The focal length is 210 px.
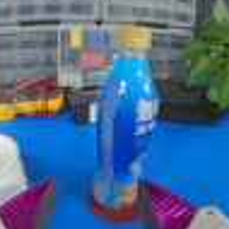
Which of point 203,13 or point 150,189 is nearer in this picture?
point 150,189

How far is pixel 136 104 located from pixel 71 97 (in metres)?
0.273

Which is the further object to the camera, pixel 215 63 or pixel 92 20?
pixel 92 20

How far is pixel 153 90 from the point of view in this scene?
196mm

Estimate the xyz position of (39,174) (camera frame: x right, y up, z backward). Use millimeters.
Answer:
(-114, -95, -304)

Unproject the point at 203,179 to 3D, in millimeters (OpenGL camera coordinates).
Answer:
(152, -111, -321)

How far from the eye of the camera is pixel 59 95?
46.1 centimetres

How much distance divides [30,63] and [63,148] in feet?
0.801

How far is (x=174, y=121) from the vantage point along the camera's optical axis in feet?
1.549

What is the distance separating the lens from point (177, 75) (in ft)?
1.999

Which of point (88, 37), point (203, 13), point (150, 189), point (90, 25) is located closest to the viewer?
point (150, 189)

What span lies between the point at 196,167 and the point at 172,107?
149mm

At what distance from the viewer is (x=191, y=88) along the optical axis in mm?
480

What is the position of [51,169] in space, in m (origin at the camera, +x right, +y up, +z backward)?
(-0.098, -0.089, -0.317)

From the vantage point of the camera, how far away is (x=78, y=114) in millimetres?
426

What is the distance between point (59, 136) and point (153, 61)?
1.090 ft

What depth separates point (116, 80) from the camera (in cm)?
18.8

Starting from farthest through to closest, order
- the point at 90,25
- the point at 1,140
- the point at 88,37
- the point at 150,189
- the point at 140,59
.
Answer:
the point at 90,25
the point at 88,37
the point at 1,140
the point at 140,59
the point at 150,189

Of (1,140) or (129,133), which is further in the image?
(1,140)

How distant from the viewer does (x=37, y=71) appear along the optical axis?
49.2cm

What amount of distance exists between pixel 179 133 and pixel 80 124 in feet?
0.697

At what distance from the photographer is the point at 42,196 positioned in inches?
4.62

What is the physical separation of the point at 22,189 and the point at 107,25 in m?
0.415
